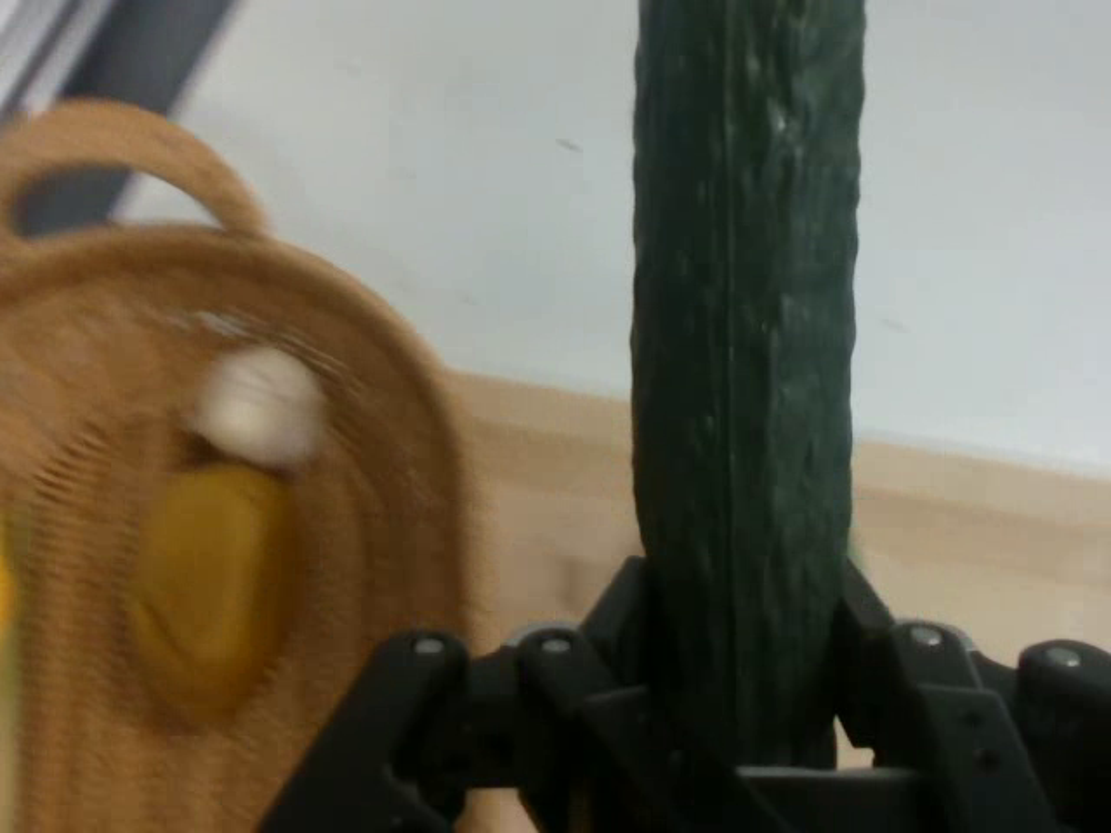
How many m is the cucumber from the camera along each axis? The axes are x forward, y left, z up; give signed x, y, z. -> (0.138, -0.025, 0.043)
